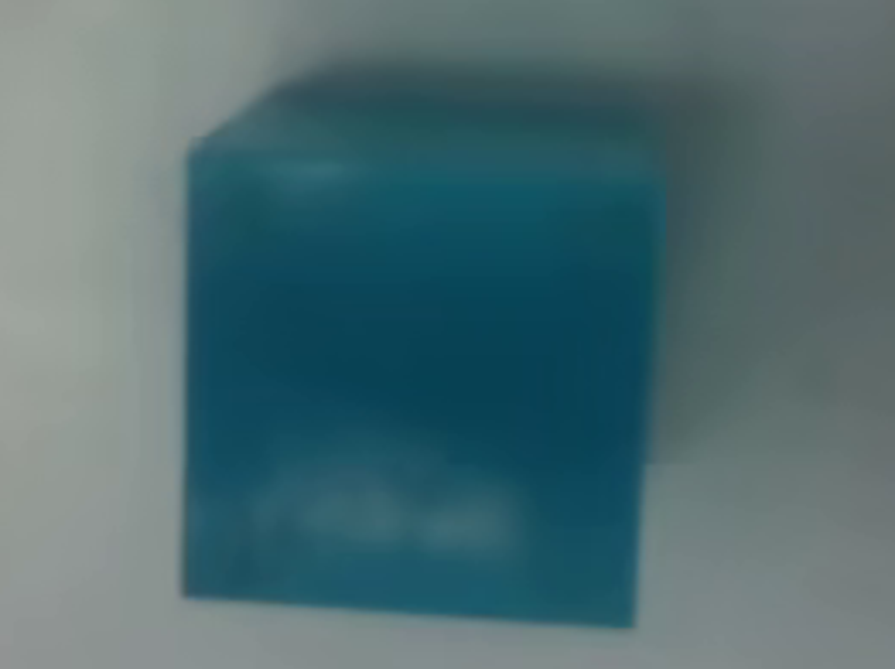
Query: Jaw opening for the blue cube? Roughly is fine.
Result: 4 centimetres
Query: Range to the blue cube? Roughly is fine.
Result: 17 centimetres
